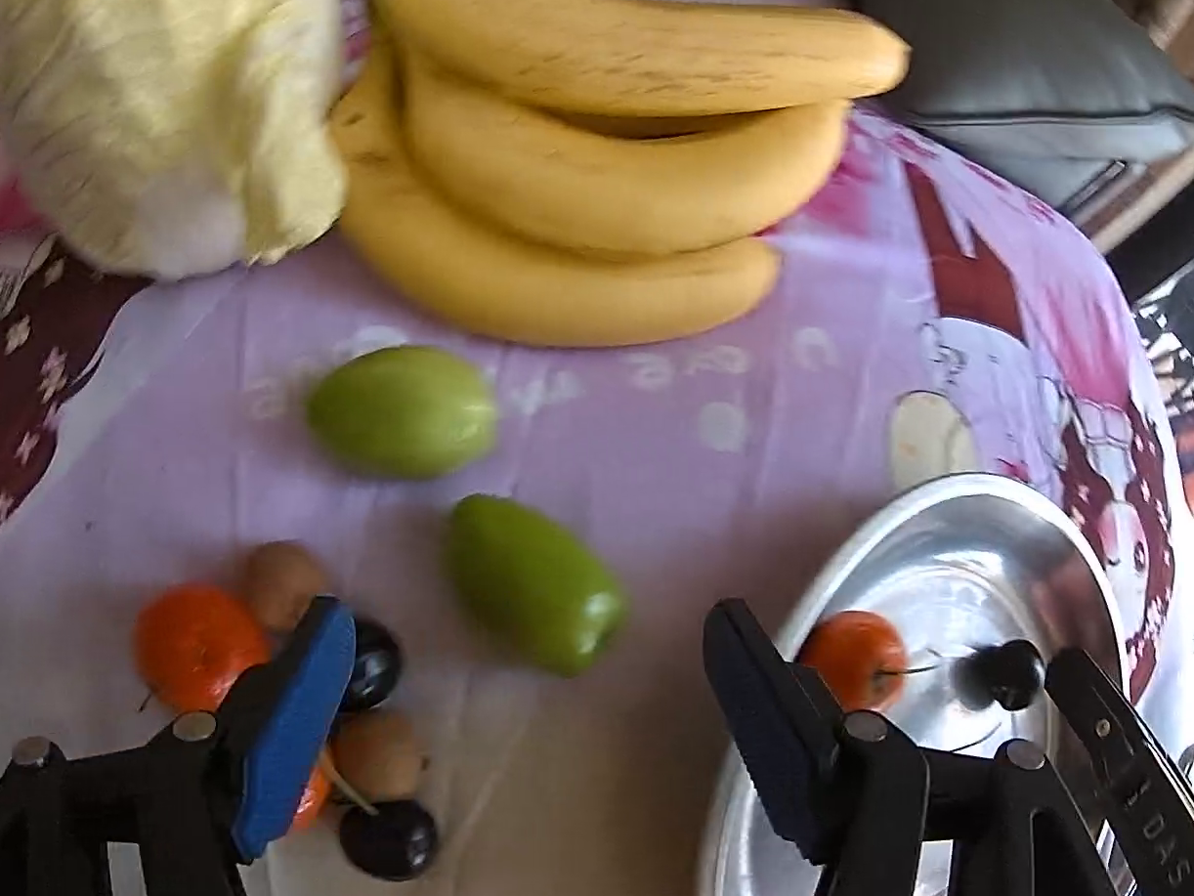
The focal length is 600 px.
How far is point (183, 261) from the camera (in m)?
0.163
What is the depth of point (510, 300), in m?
0.181
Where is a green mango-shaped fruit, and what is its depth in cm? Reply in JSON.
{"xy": [533, 597], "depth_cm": 14.6}
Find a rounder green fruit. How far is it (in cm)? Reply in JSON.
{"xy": [402, 411], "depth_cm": 15.7}
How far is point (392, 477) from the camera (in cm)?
17.9
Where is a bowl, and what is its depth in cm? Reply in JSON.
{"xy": [968, 563], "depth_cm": 18.8}
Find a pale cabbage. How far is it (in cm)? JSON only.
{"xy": [156, 25], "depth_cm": 7.9}
